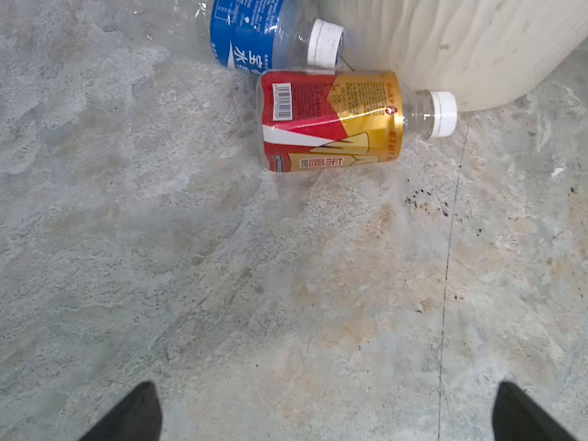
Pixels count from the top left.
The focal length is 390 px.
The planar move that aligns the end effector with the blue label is 0.049 m left and 0.069 m up.
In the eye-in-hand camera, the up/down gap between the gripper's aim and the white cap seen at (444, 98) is 0.013 m up.
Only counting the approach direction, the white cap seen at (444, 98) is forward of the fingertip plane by 0.192 m.
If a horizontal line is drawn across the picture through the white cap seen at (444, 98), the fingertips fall below it.
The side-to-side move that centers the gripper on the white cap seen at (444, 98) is 0.082 m right.
